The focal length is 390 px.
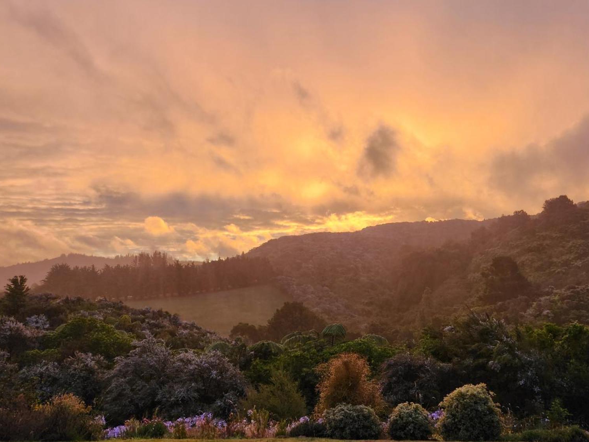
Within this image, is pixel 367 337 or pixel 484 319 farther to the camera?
pixel 367 337

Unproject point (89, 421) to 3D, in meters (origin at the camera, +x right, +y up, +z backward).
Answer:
(-5.93, -5.87, -12.08)

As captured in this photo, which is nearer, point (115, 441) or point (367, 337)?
point (115, 441)

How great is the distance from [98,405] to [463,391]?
14.9 m

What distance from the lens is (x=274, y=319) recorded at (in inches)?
2031

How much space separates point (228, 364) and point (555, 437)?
40.5ft

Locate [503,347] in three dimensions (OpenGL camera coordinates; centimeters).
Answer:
(825, -499, -1454)

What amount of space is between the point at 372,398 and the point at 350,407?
8.98 ft

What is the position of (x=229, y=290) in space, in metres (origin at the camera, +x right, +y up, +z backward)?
(-12.45, -13.69, -78.11)

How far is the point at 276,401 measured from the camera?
43.6 feet

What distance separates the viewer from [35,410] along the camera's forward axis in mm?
11027

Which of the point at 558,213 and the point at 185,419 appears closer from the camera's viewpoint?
the point at 185,419

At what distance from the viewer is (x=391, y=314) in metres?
75.9

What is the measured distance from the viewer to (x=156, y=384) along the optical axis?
16.3 meters

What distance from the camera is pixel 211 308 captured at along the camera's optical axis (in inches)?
2741

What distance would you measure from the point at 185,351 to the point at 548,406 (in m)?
17.3

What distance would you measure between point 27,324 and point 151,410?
2429 centimetres

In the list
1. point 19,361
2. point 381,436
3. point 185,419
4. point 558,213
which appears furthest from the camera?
point 558,213

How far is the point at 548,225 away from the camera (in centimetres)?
6867

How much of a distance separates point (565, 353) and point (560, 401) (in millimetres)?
2850

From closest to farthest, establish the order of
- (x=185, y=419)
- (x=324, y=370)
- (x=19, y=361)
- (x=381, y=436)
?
(x=381, y=436)
(x=185, y=419)
(x=324, y=370)
(x=19, y=361)

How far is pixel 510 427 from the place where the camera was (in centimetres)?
1076

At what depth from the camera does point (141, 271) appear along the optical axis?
7648 centimetres
